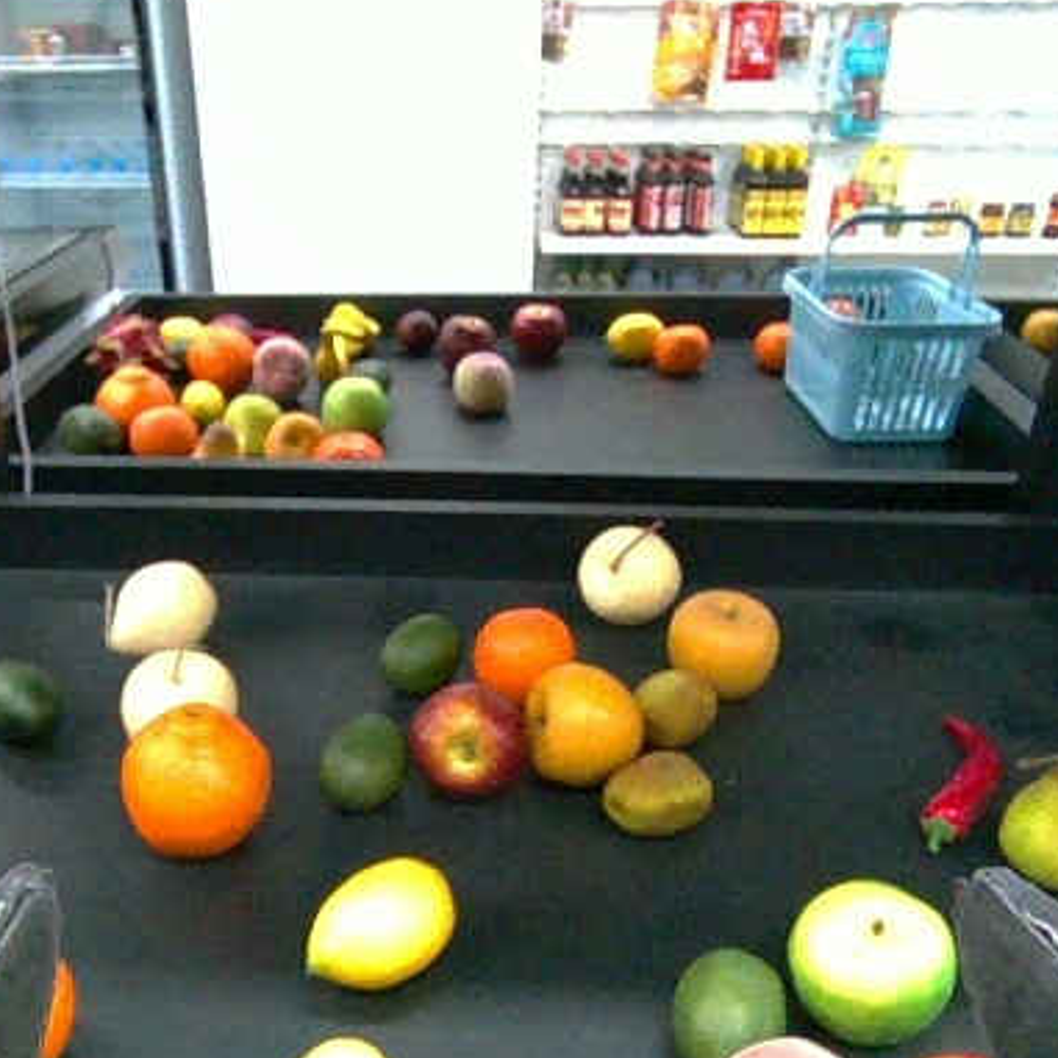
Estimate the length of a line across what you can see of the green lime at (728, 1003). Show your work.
True size ≈ 6.5 cm
Endpoints: (674, 1041), (775, 972)
Apparent size = √((775 − 674)² + (1041 − 972)²) = 122 px
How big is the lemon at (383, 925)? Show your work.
True size ≈ 9.1 cm
Endpoints: (306, 964), (450, 892)
Apparent size = √((450 − 306)² + (964 − 892)²) = 161 px
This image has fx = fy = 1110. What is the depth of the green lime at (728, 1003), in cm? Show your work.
Distance from the camera = focal length × true size ÷ apparent size = 1110 × 6.5 ÷ 122 = 59.1 cm
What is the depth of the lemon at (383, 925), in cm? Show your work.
Distance from the camera = focal length × true size ÷ apparent size = 1110 × 9.1 ÷ 161 = 62.7 cm
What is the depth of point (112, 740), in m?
0.830
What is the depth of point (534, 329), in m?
1.673
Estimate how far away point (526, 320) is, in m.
1.677
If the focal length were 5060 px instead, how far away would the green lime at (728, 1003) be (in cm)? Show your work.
Distance from the camera = focal length × true size ÷ apparent size = 5060 × 6.5 ÷ 122 = 269.6 cm
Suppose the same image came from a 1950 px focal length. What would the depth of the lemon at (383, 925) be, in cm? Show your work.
Distance from the camera = focal length × true size ÷ apparent size = 1950 × 9.1 ÷ 161 = 110.2 cm
